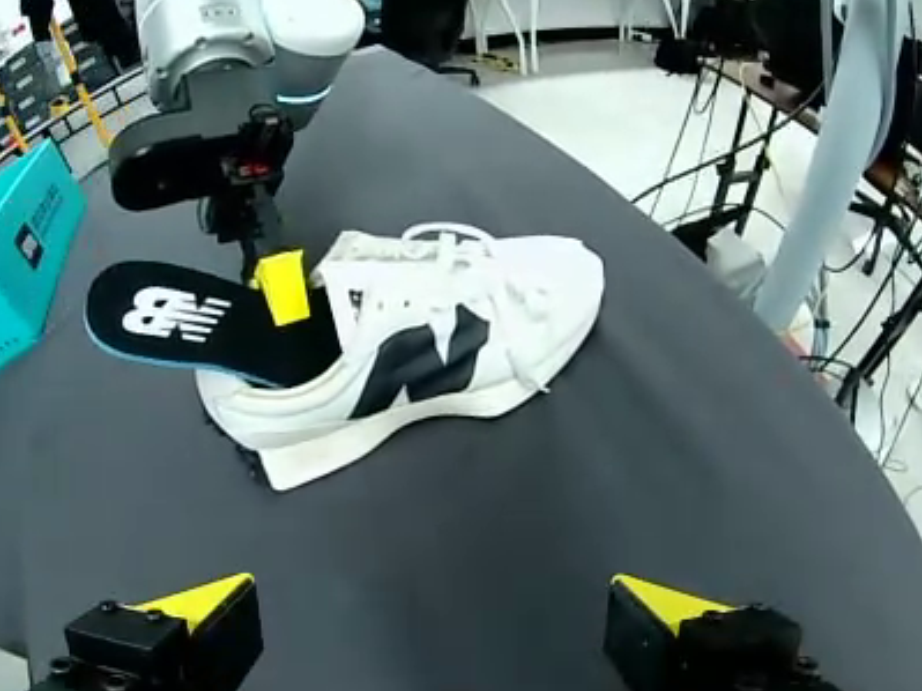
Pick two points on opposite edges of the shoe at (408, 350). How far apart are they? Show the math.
Actual size ≈ 12.4 cm
Edge pixels: (369, 236), (432, 418)
Apparent size = √((432 − 369)² + (418 − 236)²) = 193 px
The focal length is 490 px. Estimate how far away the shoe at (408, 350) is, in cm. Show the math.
Depth = focal length × actual size / apparent size = 490 × 12.4 / 193 = 31.5 cm
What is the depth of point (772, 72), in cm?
71.3
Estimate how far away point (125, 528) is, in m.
0.309
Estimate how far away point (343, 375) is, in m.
0.269
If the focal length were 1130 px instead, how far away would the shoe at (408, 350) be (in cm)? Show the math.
Depth = focal length × actual size / apparent size = 1130 × 12.4 / 193 = 72.6 cm
